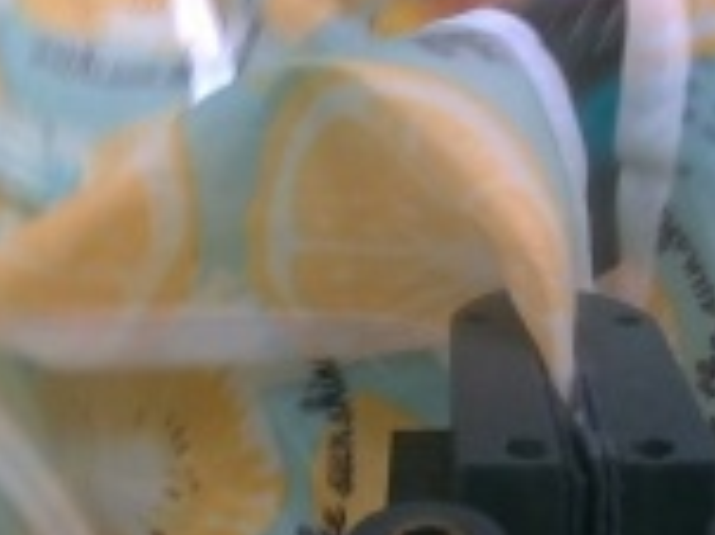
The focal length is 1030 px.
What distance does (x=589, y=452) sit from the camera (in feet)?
0.263

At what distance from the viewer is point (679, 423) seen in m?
0.081

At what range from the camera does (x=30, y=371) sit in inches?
5.68

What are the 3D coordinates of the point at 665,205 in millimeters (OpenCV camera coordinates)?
(48, -10, 156)

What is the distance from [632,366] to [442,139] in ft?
0.105

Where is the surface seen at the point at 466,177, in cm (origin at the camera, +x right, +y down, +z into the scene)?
(1.1, -0.9, 10.6)

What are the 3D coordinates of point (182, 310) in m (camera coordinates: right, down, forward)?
(-0.022, 0.006, 0.135)

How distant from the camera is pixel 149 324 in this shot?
137 mm

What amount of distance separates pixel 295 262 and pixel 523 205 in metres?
0.036

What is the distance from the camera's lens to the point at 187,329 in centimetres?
13.6

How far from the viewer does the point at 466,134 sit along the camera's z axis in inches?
4.21

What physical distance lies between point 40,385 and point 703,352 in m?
0.095

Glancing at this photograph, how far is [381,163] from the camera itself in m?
0.115

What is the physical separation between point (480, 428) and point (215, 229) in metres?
0.057

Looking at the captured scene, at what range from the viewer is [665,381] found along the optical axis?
8.8 centimetres

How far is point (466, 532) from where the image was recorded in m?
0.069
